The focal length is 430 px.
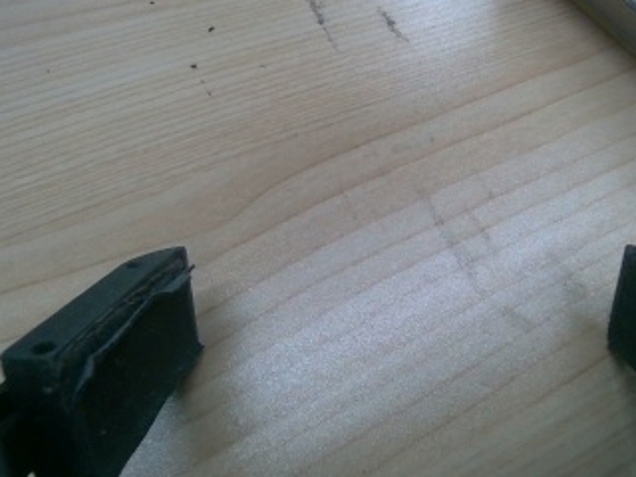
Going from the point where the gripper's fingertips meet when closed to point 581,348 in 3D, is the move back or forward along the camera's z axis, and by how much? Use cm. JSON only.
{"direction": "back", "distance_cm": 2.1}

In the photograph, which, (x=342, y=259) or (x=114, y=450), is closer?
(x=114, y=450)

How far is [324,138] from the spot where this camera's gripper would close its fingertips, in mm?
42

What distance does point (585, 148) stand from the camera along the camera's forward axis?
114 mm

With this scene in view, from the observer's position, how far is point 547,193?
0.109 m

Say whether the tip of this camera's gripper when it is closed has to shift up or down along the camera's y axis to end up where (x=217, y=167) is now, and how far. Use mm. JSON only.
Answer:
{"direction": "up", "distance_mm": 27}

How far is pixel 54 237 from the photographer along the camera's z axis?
116 mm

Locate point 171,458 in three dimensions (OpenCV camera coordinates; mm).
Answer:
(-30, 45, 91)

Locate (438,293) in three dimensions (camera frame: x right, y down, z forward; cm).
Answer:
(2.9, 1.3, 10.0)

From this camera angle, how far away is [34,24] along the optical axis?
153 millimetres

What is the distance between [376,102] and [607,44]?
7.9cm

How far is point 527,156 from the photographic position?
0.115 m

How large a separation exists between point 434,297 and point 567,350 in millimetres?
32

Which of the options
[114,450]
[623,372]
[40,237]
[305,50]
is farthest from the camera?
[305,50]

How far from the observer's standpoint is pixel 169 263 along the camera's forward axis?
0.082 metres

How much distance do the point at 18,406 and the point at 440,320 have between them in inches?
3.03

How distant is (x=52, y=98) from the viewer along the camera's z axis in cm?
13.8

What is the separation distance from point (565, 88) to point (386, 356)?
0.321ft

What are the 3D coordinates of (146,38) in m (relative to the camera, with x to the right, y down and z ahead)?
(-0.056, -0.066, 0.147)

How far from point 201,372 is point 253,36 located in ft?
0.349

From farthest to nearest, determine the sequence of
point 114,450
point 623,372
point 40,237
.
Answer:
point 40,237 → point 623,372 → point 114,450

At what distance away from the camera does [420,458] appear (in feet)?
0.282

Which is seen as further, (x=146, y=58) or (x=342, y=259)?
(x=146, y=58)

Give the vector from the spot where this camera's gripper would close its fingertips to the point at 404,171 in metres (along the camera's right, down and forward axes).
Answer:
(0.004, -0.026, 0.004)

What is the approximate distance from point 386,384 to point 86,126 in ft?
0.367

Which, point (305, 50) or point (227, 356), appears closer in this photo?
point (227, 356)

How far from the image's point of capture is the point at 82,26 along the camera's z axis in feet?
0.496
